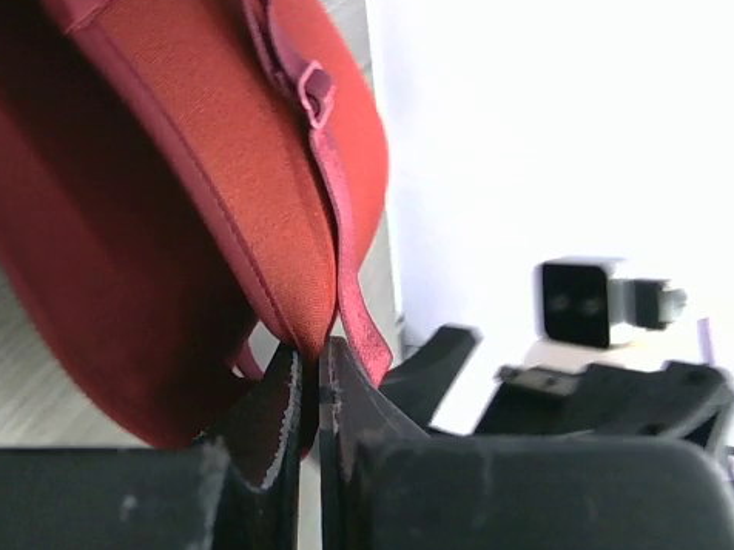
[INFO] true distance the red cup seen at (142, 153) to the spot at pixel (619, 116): 39 centimetres
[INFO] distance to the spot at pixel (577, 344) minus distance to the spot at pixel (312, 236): 16 centimetres
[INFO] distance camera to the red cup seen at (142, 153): 12 centimetres
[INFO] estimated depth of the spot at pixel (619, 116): 43 centimetres
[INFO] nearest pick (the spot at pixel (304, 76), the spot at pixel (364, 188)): the spot at pixel (304, 76)
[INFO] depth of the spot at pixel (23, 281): 12 centimetres
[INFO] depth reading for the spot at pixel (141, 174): 13 centimetres
